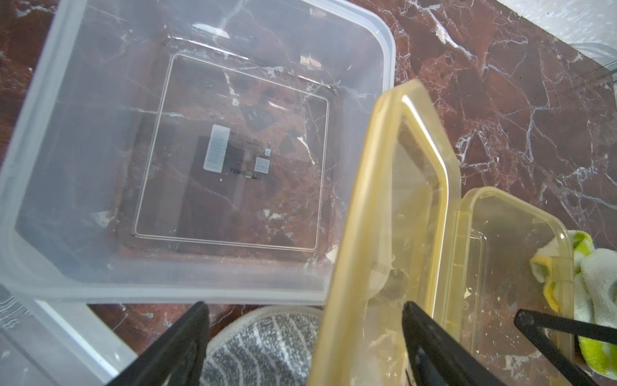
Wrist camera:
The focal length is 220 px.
For this image, determine the depth of the spot at pixel (274, 165). Measure in mm. Spell it out.

One hundred eighty-three millimetres

How far does the spot at pixel (138, 211) sit from the spot at pixel (302, 204), in mm? Spell it out.

One hundred eighteen millimetres

Tell me the distance from the viewpoint to the spot at pixel (202, 260). Measure in mm. Spell it out.

One hundred fifty-seven millimetres

Camera distance of the spot at pixel (292, 116), in mm? Spell it out.

One hundred ninety-four millimetres

Looking at this photo, what's the depth of the spot at pixel (138, 211), in mm? Spell it out.

One hundred forty-eight millimetres

